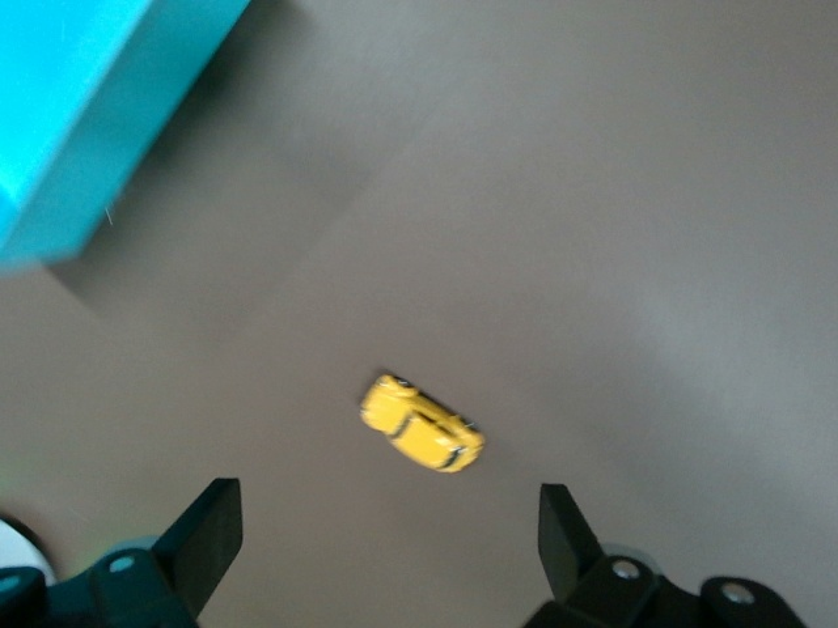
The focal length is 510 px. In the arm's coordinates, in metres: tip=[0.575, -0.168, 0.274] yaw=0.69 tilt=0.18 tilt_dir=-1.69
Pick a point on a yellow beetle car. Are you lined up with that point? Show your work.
Yellow beetle car: pixel (435, 437)
Where the gripper would land: (452, 325)
Offset right in the picture ≈ -0.011 m
Offset up in the picture ≈ -0.088 m
Picture right, in the arm's axes = (cos(yaw), sin(yaw)) = (cos(0.69), sin(0.69)) = (0.771, 0.637)
Picture up, in the arm's axes = (-sin(yaw), cos(yaw)) = (-0.637, 0.771)
Move = offset right × picture right + offset up × picture up = -0.011 × (0.771, 0.637) + (-0.088) × (-0.637, 0.771) = (0.048, -0.075) m
Target = tip + move = (0.575, -0.168) + (0.048, -0.075) = (0.623, -0.243) m
Distance to move = √(0.048² + (-0.075)²) = 0.089 m
Lined up (within 0.02 m)? 0.089 ≥ 0.02, so no
